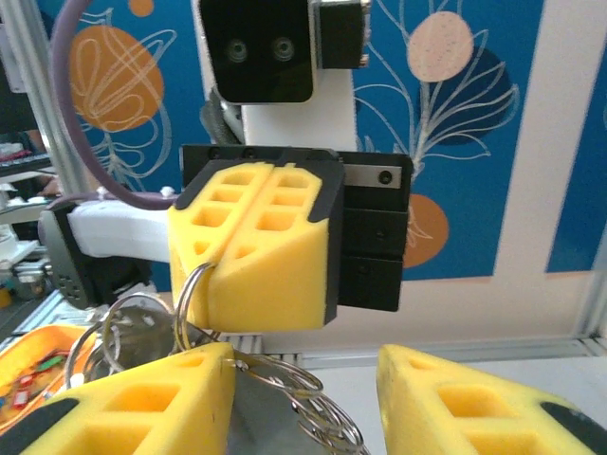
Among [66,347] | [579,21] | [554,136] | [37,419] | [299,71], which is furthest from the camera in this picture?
[66,347]

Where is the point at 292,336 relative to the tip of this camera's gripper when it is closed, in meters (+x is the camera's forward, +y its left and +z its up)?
(0.730, 0.021, -0.208)

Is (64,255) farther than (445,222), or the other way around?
(445,222)

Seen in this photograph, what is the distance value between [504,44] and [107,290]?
673 mm

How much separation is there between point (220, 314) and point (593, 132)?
793 millimetres

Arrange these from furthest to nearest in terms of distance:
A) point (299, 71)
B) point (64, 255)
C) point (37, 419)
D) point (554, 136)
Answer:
point (554, 136) > point (64, 255) > point (299, 71) > point (37, 419)

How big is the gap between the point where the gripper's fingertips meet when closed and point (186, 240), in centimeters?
4.5

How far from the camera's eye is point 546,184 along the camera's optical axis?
2.253ft

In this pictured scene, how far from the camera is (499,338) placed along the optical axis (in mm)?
833

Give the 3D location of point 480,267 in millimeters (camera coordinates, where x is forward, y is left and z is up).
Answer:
(759, -366, -82)

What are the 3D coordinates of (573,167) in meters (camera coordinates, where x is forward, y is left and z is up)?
(0.674, -0.496, 0.110)

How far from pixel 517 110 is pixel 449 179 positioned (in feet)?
0.52

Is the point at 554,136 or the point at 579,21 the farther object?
the point at 554,136

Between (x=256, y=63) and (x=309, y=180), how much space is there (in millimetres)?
51

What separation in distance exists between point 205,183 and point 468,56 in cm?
61.5

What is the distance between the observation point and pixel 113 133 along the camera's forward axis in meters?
0.64

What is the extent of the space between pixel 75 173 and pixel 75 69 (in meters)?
0.17

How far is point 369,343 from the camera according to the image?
2.746 feet

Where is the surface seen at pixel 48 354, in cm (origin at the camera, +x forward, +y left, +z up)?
(77.2, 52.9, -26.5)

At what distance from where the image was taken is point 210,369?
0.247ft

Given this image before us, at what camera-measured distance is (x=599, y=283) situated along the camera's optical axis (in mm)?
767

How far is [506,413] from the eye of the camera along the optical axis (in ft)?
0.20

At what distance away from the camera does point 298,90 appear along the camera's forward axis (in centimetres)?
14.3

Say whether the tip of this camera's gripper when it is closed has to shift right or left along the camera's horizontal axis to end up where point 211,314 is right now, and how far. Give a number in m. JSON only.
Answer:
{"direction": "left", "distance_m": 0.023}

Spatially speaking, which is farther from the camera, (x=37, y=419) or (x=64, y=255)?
(x=64, y=255)

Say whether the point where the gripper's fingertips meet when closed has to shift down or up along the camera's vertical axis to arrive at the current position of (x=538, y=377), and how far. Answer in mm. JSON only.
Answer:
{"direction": "down", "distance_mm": 246}

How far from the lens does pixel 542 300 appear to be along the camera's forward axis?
798mm
